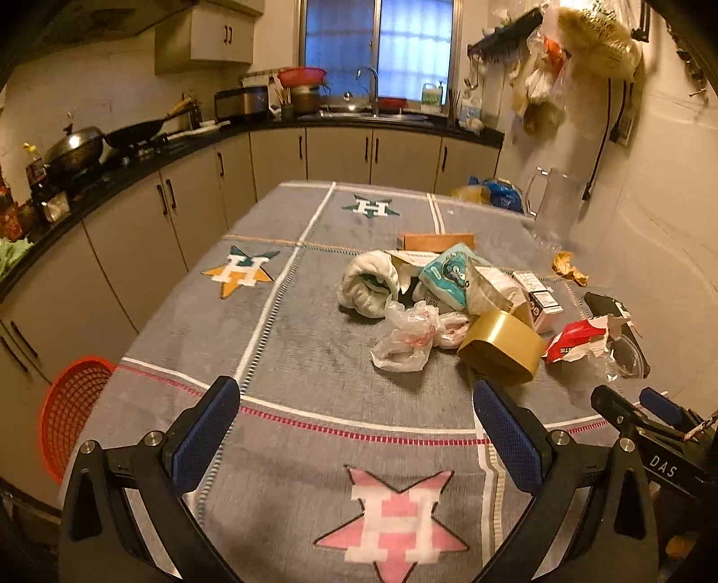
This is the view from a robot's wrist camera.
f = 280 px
[request] Camera distance of the white rolled cloth at 370,283?
(1) 26.2 centimeters
(2) 49.7 centimeters
[reply] (1) 26.2 centimeters
[request] How far is the crumpled translucent plastic bag at 406,337 from the white rolled cloth at 370,283?
(1) 2.7 centimeters
(2) 7.0 centimeters
(3) 4.3 centimeters
[reply] (2) 7.0 centimeters
[request] Depth estimate for point 379,213, please.
(1) 98.2 centimeters
(2) 47.2 centimeters
(3) 204.3 centimeters
(4) 22.7 centimeters
[reply] (2) 47.2 centimeters
[request] What's the depth to point 265,134?
(1) 62.7 centimeters
(2) 29.6 centimeters
(3) 132.6 centimeters
[reply] (3) 132.6 centimeters
[request] What's the z-distance of the crumpled translucent plastic bag at 406,337 from the camera?
(1) 21.5 centimeters
(2) 9.3 centimeters
(3) 14.1 centimeters
(4) 32.7 centimeters
[reply] (1) 21.5 centimeters
[request] is point 285,73 closer than 80 centimeters to the camera
(1) No
(2) Yes
[reply] (1) No
